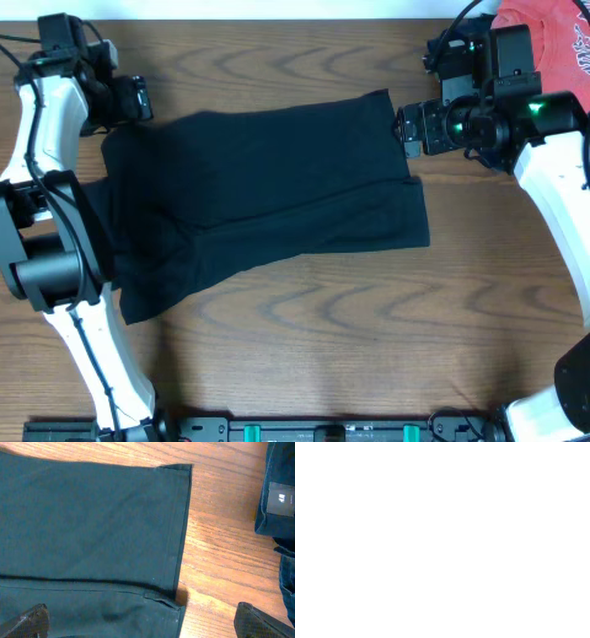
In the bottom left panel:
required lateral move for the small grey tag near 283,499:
right
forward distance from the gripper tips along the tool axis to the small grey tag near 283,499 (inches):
6.4
